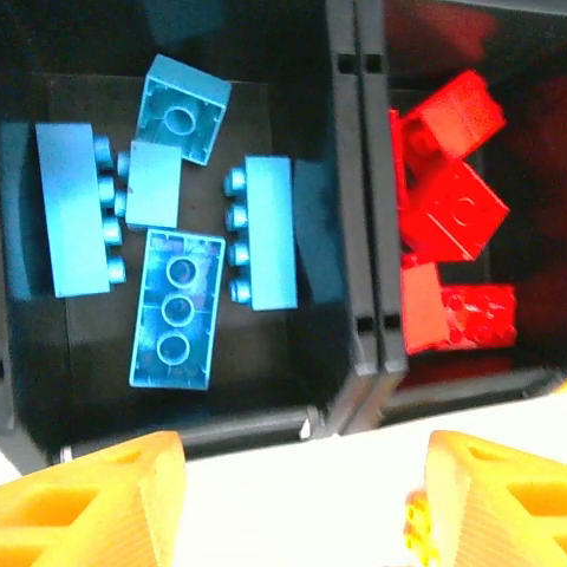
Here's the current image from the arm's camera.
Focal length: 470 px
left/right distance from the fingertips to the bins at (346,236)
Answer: Right: 1.5 cm.
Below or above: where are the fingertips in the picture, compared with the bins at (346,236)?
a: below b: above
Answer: a: below
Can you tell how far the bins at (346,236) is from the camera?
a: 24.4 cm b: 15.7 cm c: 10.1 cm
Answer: b: 15.7 cm
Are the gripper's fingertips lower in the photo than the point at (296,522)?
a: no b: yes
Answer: a: no
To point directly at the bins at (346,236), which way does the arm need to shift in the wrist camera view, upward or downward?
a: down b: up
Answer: b: up
